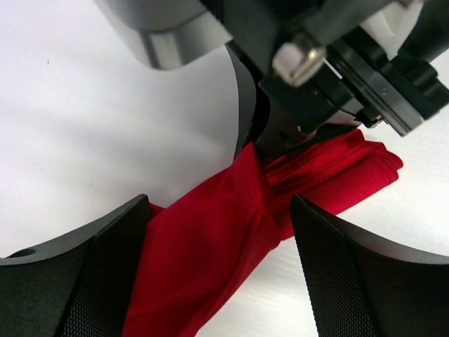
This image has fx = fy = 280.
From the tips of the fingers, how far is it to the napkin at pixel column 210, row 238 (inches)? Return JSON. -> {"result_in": 1.0}
